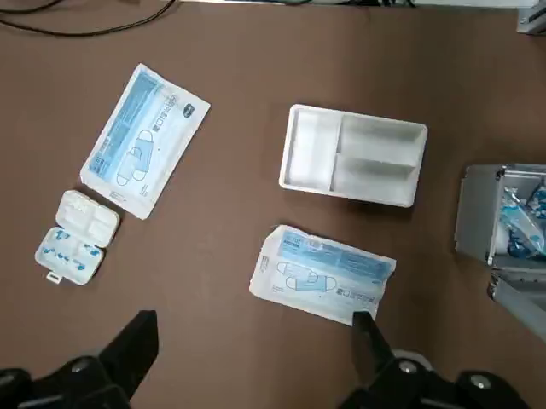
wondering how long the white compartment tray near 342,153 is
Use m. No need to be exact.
0.24
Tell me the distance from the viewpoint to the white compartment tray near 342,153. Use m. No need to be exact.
0.59
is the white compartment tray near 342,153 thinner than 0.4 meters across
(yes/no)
yes
